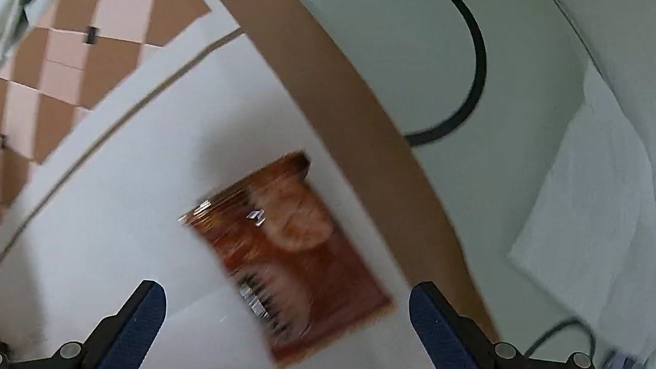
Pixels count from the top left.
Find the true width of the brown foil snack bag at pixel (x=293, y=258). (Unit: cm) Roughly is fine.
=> 5
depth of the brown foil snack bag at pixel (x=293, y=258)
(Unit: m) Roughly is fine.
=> 0.13
